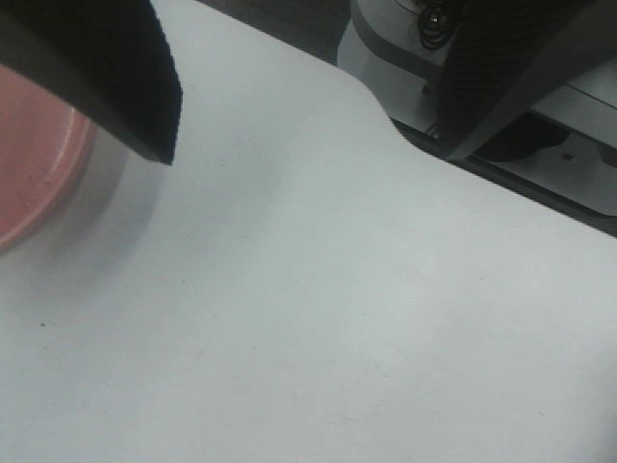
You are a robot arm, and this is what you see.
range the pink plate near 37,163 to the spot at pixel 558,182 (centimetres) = 31
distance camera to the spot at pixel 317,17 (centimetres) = 30
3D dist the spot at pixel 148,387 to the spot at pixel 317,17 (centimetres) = 24
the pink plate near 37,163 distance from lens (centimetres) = 27
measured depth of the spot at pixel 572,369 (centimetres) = 29
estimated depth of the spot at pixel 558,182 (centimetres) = 31
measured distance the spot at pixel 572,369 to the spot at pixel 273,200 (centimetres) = 20
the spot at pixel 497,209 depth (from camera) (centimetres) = 29
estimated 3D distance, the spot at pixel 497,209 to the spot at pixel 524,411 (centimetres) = 12
